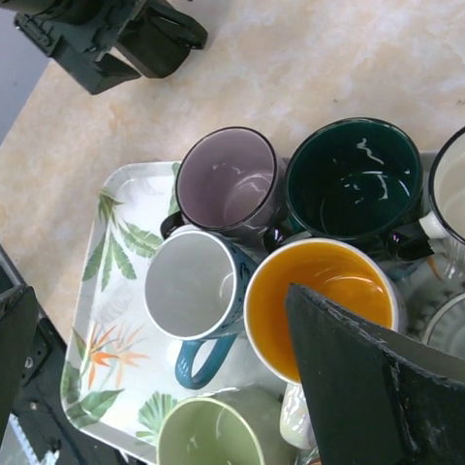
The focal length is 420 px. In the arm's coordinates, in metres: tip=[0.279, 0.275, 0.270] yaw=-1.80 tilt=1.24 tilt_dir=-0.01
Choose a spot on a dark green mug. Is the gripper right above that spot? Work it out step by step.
Dark green mug: pixel (355, 165)
Where the gripper would land: (324, 337)
Error right in the picture ≈ 0.045 m
Error up in the picture ≈ 0.132 m
Picture right, in the arm's axes = (cos(yaw), sin(yaw)) = (cos(-1.80), sin(-1.80)) = (-0.227, -0.974)
Picture up, in the arm's axes = (-sin(yaw), cos(yaw)) = (0.974, -0.227)
Move = error right × picture right + error up × picture up = 0.045 × (-0.227, -0.974) + 0.132 × (0.974, -0.227) = (0.118, -0.074) m
Goal = tip + move = (0.279, 0.275) + (0.118, -0.074) = (0.397, 0.201) m
Length of the move = √(0.118² + (-0.074)²) = 0.139 m
Lined up (within 0.02 m)? 0.139 ≥ 0.02, so no
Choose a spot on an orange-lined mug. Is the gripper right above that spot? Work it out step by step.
Orange-lined mug: pixel (321, 263)
Where the gripper would land: (324, 337)
Error right in the picture ≈ 0.025 m
Error up in the picture ≈ 0.038 m
Picture right, in the arm's axes = (cos(yaw), sin(yaw)) = (cos(-1.80), sin(-1.80)) = (-0.227, -0.974)
Picture up, in the arm's axes = (-sin(yaw), cos(yaw)) = (0.974, -0.227)
Move = error right × picture right + error up × picture up = 0.025 × (-0.227, -0.974) + 0.038 × (0.974, -0.227) = (0.031, -0.033) m
Goal = tip + move = (0.279, 0.275) + (0.031, -0.033) = (0.310, 0.242) m
Length of the move = √(0.031² + (-0.033)²) = 0.045 m
Lined up (within 0.02 m)? 0.045 ≥ 0.02, so no
